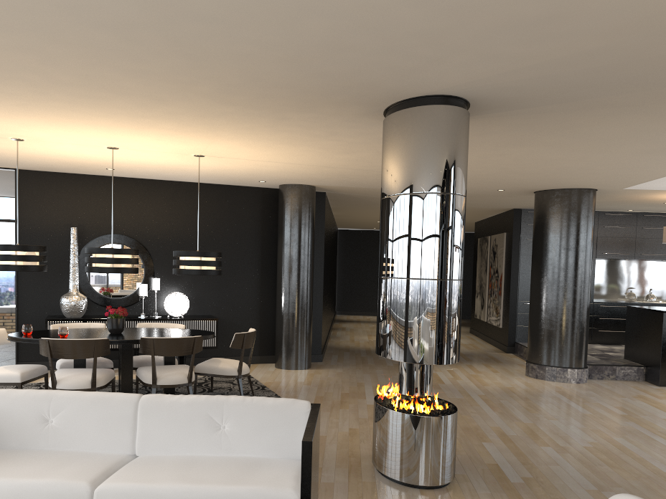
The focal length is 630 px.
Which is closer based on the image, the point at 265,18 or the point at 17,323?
the point at 265,18

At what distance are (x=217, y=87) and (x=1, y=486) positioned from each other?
277cm

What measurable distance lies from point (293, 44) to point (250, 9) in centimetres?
49

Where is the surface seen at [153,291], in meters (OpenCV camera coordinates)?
(-2.61, 0.62, 9.27)

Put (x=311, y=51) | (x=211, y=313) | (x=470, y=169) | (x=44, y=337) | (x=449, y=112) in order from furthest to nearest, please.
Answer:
(x=211, y=313), (x=470, y=169), (x=44, y=337), (x=449, y=112), (x=311, y=51)

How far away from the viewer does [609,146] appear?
593 cm

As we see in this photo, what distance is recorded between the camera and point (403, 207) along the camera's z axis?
14.7ft

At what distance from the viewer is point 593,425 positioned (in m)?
6.34

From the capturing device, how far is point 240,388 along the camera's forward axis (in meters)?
6.90

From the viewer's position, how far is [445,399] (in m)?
4.58

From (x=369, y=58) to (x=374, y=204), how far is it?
330 inches

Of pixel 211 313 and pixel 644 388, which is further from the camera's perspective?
pixel 211 313

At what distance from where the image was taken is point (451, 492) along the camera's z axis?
429cm

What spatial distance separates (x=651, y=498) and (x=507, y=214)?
8.56m

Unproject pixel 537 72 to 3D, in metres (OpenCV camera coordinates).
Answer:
(1.20, -1.04, 3.83)

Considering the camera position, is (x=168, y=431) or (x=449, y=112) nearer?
(x=168, y=431)

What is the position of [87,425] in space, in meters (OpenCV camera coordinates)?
(-1.36, 0.98, 3.46)

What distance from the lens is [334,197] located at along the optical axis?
11011mm

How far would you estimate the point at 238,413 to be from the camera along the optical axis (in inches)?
137

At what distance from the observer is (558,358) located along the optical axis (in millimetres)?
8859

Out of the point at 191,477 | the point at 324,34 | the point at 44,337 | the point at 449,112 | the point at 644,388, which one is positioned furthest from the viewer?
the point at 644,388

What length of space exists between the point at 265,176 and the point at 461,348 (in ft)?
19.4

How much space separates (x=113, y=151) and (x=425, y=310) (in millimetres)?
4112
